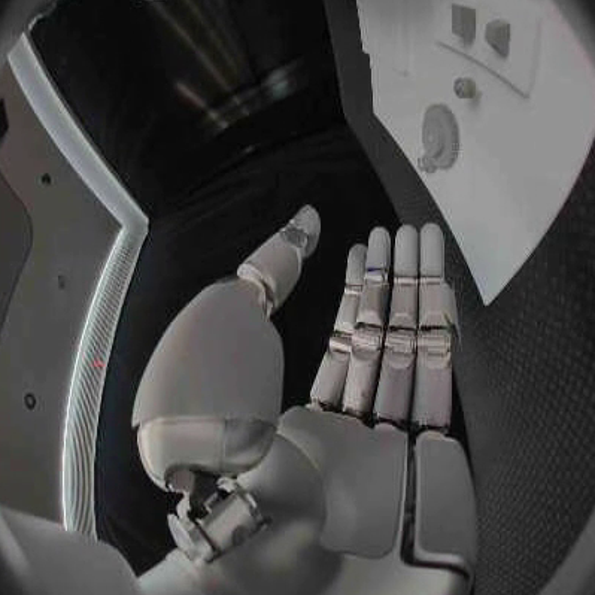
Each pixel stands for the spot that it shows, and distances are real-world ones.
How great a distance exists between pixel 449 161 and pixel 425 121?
48 mm

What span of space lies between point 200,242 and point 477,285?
1925 mm

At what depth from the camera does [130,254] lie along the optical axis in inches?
78.40

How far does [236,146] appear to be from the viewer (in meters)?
1.595

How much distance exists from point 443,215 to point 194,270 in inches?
70.07

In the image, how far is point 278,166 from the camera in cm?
167.1

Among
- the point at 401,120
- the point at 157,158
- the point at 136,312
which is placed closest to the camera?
the point at 401,120

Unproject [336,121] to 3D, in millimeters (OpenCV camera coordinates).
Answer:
(335, -1227, 1497)

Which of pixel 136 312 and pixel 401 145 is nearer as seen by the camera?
pixel 401 145

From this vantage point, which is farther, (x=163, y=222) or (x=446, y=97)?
(x=163, y=222)

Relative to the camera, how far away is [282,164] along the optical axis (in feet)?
5.433

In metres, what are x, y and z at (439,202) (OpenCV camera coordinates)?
(0.191, -0.103, 0.222)

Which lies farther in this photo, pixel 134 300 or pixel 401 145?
pixel 134 300

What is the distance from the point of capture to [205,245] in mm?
1683

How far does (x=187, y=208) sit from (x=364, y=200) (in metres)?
1.818

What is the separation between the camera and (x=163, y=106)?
1020 mm

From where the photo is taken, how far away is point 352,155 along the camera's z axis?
1457 mm

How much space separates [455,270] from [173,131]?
6.269 feet

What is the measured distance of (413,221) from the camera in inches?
13.40

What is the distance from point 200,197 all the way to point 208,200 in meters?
0.150

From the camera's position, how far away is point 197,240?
68.34 inches

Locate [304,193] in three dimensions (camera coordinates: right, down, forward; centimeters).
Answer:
(5.6, -64.5, 148.9)

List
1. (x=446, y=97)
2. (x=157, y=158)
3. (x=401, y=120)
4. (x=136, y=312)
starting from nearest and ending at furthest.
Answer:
(x=446, y=97) → (x=401, y=120) → (x=157, y=158) → (x=136, y=312)
